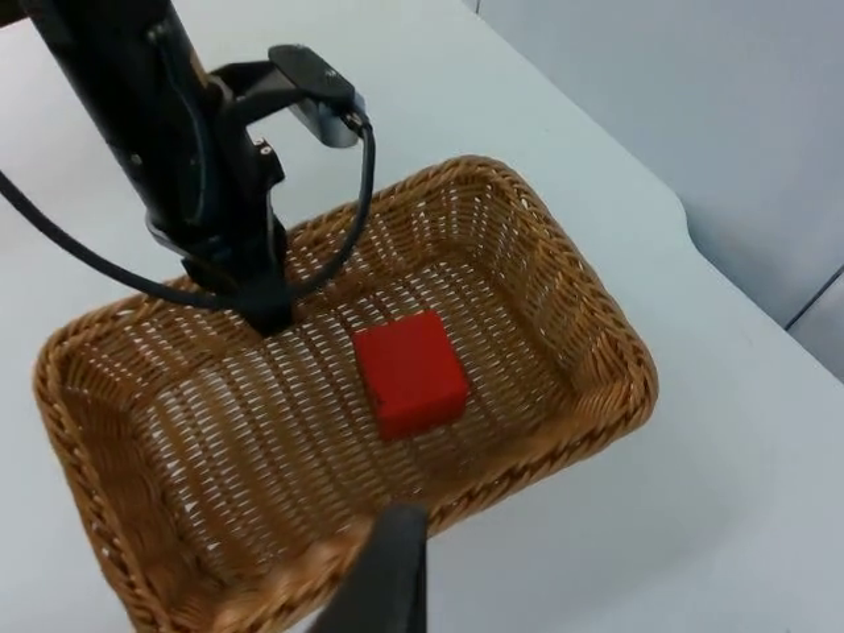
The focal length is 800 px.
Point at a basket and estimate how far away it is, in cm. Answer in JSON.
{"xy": [230, 468], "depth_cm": 50.6}
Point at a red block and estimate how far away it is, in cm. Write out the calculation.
Pixel: (414, 379)
Edges: (396, 321), (430, 428)
Apparent span = sqrt((430 - 396)**2 + (428 - 321)**2) = 112 px
Actual span ~ 7.2 cm
Depth = focal length * actual span / apparent span = 800 * 7.2 / 112 = 51.4 cm
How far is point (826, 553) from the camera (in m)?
0.534
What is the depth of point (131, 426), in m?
0.507
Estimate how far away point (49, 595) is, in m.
0.477
